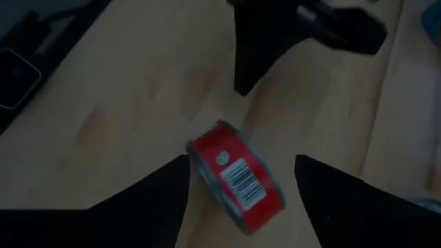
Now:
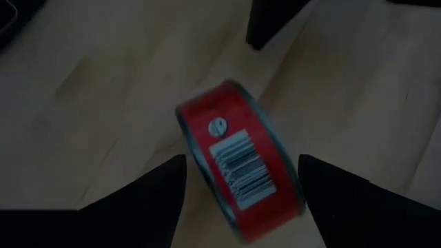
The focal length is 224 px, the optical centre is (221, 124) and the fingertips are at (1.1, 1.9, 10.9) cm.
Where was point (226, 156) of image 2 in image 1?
[231, 178]
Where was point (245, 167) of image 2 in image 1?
[245, 183]
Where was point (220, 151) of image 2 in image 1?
[227, 174]
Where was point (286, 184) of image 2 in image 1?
[272, 189]
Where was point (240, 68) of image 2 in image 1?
[225, 104]
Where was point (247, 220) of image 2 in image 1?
[250, 217]
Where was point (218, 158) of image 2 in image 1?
[226, 179]
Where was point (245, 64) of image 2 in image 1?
[229, 100]
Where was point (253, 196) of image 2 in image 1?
[252, 201]
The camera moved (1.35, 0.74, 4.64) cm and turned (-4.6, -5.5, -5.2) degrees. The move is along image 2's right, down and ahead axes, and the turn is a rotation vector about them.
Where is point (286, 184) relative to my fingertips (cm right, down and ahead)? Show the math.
Match in image 1: (272, 189)
Lens distortion: small
Without the rotation = (272, 189) rotated by (4.6, 5.5, 5.2) degrees = (288, 177)
Disparity in y = 177 − 184 = -7 px, too small to triangulate
Estimated depth ≈ 9.8 cm
Right of the camera = (x − centre x) × depth ÷ focal length = (286 − 221) × 9.8 ÷ 224 = 2.8 cm
Down from the camera = (y − centre y) × depth ÷ focal length = (184 − 124) × 9.8 ÷ 224 = 2.6 cm
From the fingertips = (right, down, depth) − fingertips = (2.8, 2.6, 9.8) − (1.1, 1.9, 10.9) = (1.7, 0.7, -1.1) cm
Between the fingers? yes
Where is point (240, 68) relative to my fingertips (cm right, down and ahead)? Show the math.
Match in image 1: (225, 104)
Lens distortion: small
Without the rotation = (225, 104) rotated by (4.6, 5.5, 5.2) degrees = (249, 87)
Disparity in y = 87 − 68 = 19 px
Pixels from centre = 87 − 124 = -37 px
Depth = (focal length × move down − pixels from centre × move ahead) ÷ disparity = (224 × 0.74 − (-37) × 4.64) ÷ 19 = (165.76 − (-171.68)) ÷ 19 = 337.44 ÷ 19 = 17.8 cm
Right of the camera = (x − centre x) × depth ÷ focal length = (240 − 221) × 17.8 ÷ 224 = 1.5 cm
Down from the camera = (y − centre y) × depth ÷ focal length = (68 − 124) × 17.8 ÷ 224 = -4.5 cm
From the fingertips = (right, down, depth) − fingertips = (1.5, -4.5, 17.8) − (1.1, 1.9, 10.9) = (0.4, -6.4, 6.9) cm
Between the fingers? no
